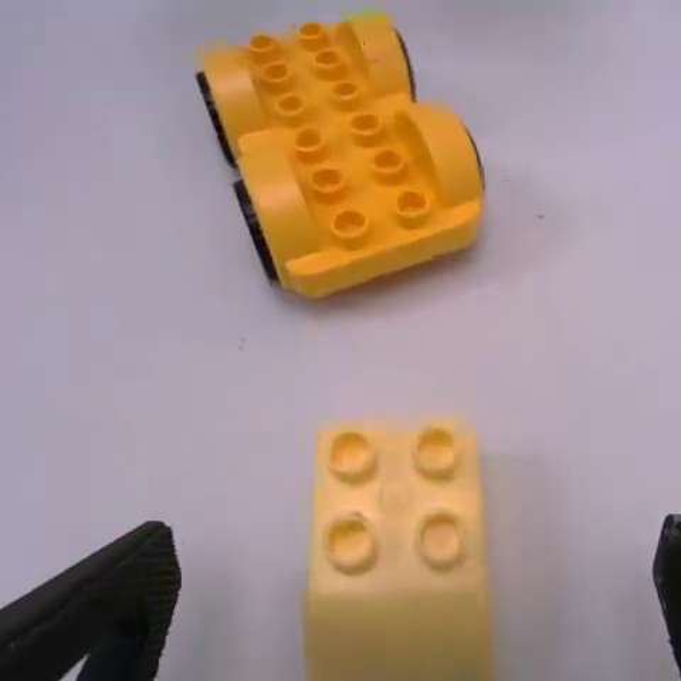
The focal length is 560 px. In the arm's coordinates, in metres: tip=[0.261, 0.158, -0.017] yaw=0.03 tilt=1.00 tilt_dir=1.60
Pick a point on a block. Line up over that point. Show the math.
Block: at (397, 599)
Where the gripper would land: (414, 550)
Offset right in the image ≈ -0.002 m
Offset up in the image ≈ -0.008 m
Image right, in the arm's axes = (cos(yaw), sin(yaw)) = (cos(0.03), sin(0.03)) = (1.000, 0.030)
Image up, in the arm's axes = (-sin(yaw), cos(yaw)) = (-0.030, 1.000)
Move = offset right × image right + offset up × image up = -0.002 × (1.000, 0.030) + (-0.008) × (-0.030, 1.000) = (-0.002, -0.008) m
Goal = tip + move = (0.261, 0.158) + (-0.002, -0.008) = (0.259, 0.150) m
Distance to move = √((-0.002)² + (-0.008)²) = 0.008 m
Lined up to begin with (within 0.02 m)? 0.008 < 0.02, so yes
